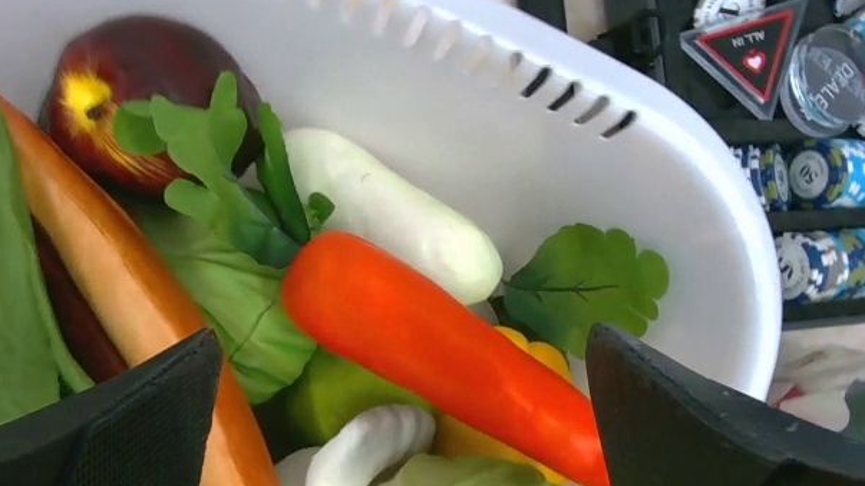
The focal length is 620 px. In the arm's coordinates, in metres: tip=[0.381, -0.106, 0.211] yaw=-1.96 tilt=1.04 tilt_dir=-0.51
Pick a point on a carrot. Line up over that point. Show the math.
Carrot: pixel (373, 310)
Going straight down, the gripper lands at: (364, 345)
Gap right in the image ≈ 0.002 m
Gap up in the image ≈ 0.013 m
Image right, in the arm's axes = (cos(yaw), sin(yaw)) = (cos(-1.96), sin(-1.96)) = (-0.379, -0.925)
Image up, in the arm's axes = (-sin(yaw), cos(yaw)) = (0.925, -0.379)
Move = gap right × image right + gap up × image up = 0.002 × (-0.379, -0.925) + 0.013 × (0.925, -0.379) = (0.011, -0.007) m
New position = tip + move = (0.381, -0.106) + (0.011, -0.007) = (0.392, -0.113) m
Distance to move = √(0.011² + (-0.007)²) = 0.013 m
Lined up to begin with (within 0.02 m)? 0.013 < 0.02, so yes
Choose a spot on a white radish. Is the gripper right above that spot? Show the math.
White radish: pixel (386, 210)
Going straight down, the gripper lands at: (364, 345)
Gap right in the image ≈ 0.019 m
Gap up in the image ≈ 0.065 m
Image right, in the arm's axes = (cos(yaw), sin(yaw)) = (cos(-1.96), sin(-1.96)) = (-0.379, -0.925)
Image up, in the arm's axes = (-sin(yaw), cos(yaw)) = (0.925, -0.379)
Move = gap right × image right + gap up × image up = 0.019 × (-0.379, -0.925) + 0.065 × (0.925, -0.379) = (0.053, -0.042) m
New position = tip + move = (0.381, -0.106) + (0.053, -0.042) = (0.434, -0.148) m
Distance to move = √(0.053² + (-0.042)²) = 0.068 m
Lined up (within 0.02 m)? 0.068 ≥ 0.02, so no
